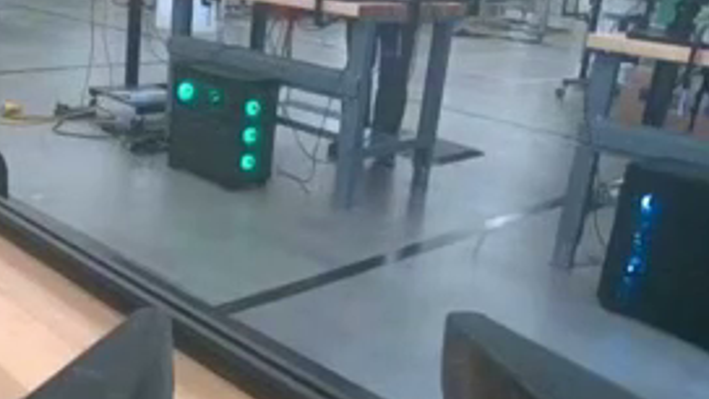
In this image, the depth of the point at (259,306) is roughly 2.21 metres.
The depth of the point at (74,241) is 0.64 metres.
The depth offset of the point at (506,196) relative to the point at (212,272) is 1.08 metres.
Along the camera's viewing axis, the point at (431,288) is 2.51 metres out.
The point at (624,282) sits 2.64 metres from the camera.
